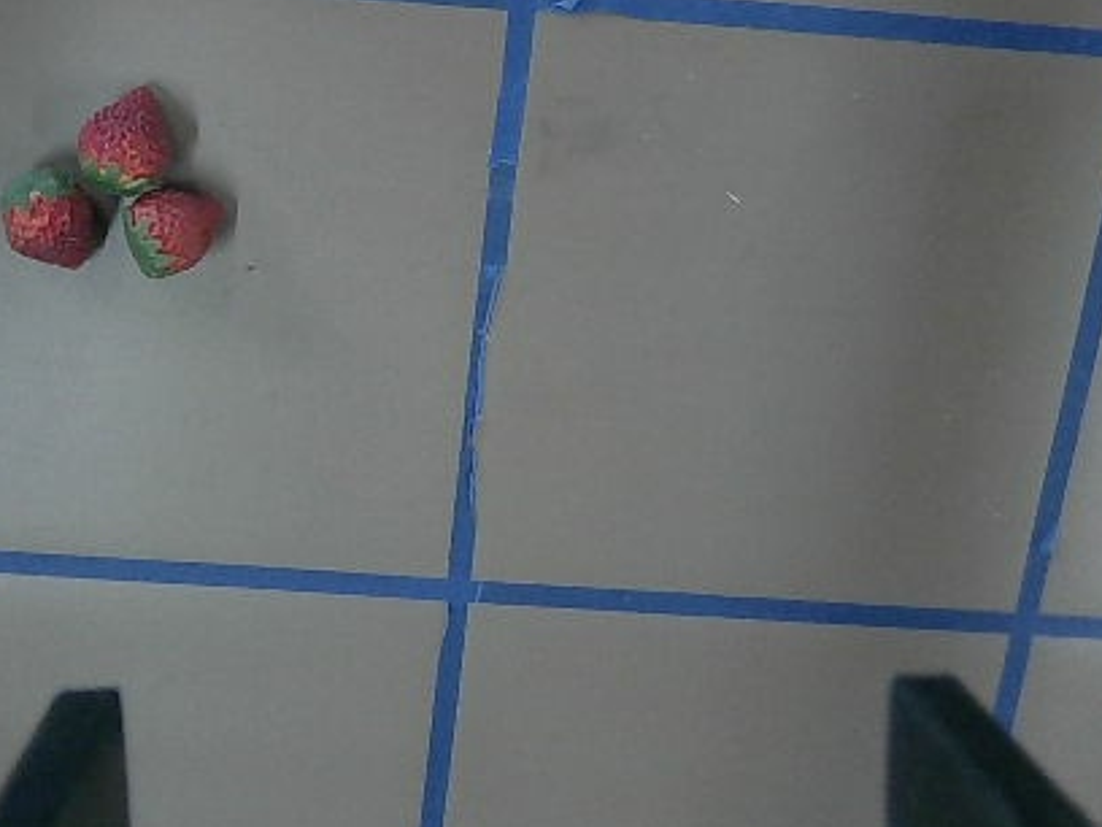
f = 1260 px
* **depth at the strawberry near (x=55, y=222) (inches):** 17.5
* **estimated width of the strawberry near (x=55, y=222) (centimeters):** 3.2
